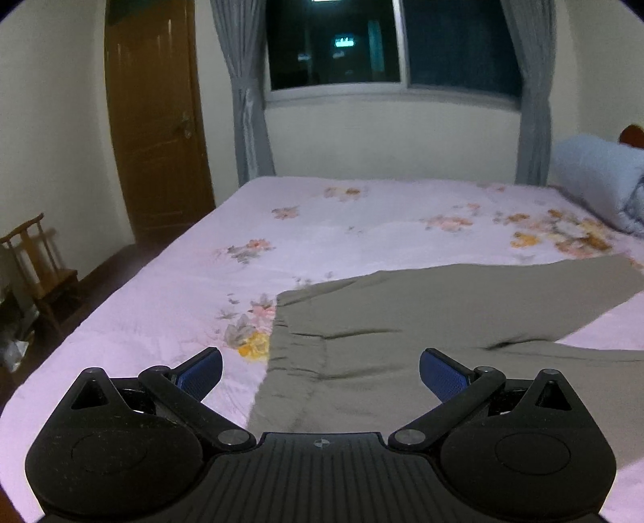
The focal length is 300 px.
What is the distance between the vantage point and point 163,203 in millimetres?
1932

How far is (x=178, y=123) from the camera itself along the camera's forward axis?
1.633 metres

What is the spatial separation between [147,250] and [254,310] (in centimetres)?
206.8

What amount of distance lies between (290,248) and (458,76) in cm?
163.8

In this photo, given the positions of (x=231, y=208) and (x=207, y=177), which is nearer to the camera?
(x=231, y=208)

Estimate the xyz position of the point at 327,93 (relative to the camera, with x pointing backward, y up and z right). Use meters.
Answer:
(-1.549, 1.103, 0.033)

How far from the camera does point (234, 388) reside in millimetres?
354

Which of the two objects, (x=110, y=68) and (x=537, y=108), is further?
(x=110, y=68)

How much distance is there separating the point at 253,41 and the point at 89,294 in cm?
187.9

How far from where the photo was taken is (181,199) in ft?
6.240

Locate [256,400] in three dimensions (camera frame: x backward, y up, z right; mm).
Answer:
(-329, -143, -77)

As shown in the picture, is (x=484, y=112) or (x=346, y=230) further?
(x=484, y=112)

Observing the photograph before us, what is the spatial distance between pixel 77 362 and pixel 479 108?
209.1cm

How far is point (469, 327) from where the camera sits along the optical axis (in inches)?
15.40

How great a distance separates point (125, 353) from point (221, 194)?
1665mm

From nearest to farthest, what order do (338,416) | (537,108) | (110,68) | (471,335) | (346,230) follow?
(338,416) < (471,335) < (346,230) < (537,108) < (110,68)

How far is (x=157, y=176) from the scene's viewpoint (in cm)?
183.4

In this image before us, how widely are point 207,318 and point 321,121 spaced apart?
1512 millimetres

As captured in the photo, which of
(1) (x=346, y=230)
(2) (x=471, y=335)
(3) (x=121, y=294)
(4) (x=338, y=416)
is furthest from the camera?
(1) (x=346, y=230)

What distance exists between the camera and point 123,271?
183.4 cm

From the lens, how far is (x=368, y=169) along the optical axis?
1.698m

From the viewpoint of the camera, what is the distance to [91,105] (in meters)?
1.478

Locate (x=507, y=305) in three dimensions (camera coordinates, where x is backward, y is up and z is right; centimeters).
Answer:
(-42.2, -4.4, 30.1)
